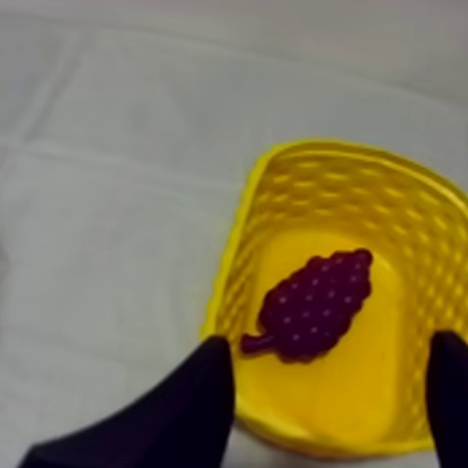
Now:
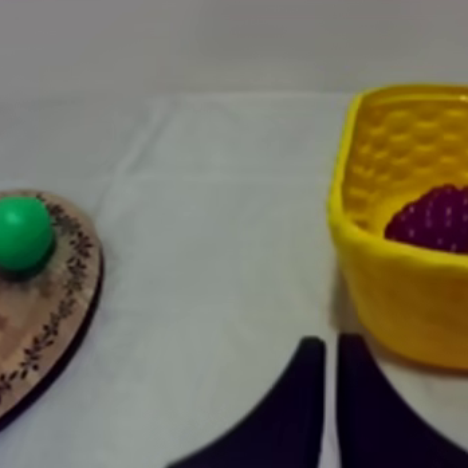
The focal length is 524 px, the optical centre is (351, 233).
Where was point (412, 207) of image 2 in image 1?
[296, 282]
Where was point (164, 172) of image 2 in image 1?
[63, 144]
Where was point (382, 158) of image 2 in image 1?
[282, 200]
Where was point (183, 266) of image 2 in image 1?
[69, 284]
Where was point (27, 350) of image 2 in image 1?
out of view
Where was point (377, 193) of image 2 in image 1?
[271, 229]
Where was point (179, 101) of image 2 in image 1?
[95, 36]
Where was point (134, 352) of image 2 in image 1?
[23, 381]
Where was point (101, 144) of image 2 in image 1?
[5, 87]
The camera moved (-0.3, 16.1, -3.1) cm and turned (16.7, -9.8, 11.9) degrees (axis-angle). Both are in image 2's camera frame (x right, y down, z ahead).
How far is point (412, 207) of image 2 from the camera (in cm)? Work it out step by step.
In image 1: (296, 282)
Lens distortion: small
Corrected for the turn = (296, 282) rotated by (-16.7, 9.8, -11.9) degrees = (414, 446)
Shift in y = 446 - 207 = 239 px
Pixels from centre = 446 - 233 = 213 px
Depth = (focal length × move down - pixels from centre × move ahead) / shift = (524 × 16.1 - 213 × (-3.1)) / 239 = (8436.4 - (-660.3)) / 239 = 9096.7 / 239 = 38.1 cm
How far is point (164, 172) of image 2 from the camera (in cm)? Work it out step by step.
In image 1: (63, 144)
Lens distortion: too large to triangulate
Depth by eye ≈ 50.4 cm
